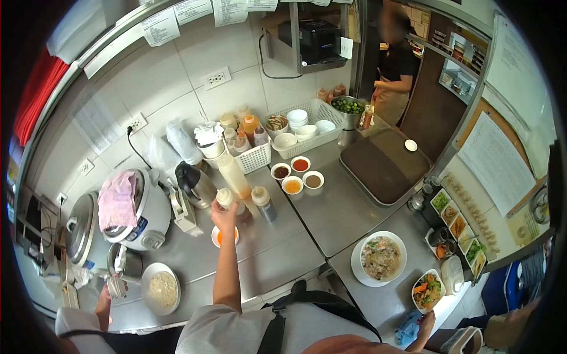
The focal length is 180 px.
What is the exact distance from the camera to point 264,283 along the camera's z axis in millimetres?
594

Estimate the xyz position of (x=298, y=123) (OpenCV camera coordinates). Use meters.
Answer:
(0.067, -0.306, 0.867)

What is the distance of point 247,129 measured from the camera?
73.9 cm

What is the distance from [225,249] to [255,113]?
2.124ft

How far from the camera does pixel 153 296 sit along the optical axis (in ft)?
1.570

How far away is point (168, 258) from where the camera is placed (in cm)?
63.2

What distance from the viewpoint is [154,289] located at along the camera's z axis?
48.7cm

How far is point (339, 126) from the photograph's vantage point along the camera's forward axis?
0.854 meters

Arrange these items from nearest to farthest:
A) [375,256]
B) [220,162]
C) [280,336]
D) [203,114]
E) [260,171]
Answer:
[280,336]
[375,256]
[220,162]
[203,114]
[260,171]

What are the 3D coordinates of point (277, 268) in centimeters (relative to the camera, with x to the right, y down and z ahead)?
(-2.8, 30.6, 61.5)

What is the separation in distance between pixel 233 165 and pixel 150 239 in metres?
0.468

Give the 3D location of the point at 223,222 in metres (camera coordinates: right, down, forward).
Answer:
(-0.184, 0.110, 0.514)

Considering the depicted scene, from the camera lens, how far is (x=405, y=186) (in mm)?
702

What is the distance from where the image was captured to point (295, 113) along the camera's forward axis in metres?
0.865

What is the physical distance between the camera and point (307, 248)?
2.101 feet

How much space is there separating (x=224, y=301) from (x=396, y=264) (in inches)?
21.09

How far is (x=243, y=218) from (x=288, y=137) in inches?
17.17

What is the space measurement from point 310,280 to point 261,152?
106.2 centimetres

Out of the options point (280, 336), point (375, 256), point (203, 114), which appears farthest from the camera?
point (203, 114)

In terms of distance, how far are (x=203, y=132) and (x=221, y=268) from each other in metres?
0.563

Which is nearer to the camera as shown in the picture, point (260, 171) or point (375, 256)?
point (375, 256)

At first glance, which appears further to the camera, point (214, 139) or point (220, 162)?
point (214, 139)
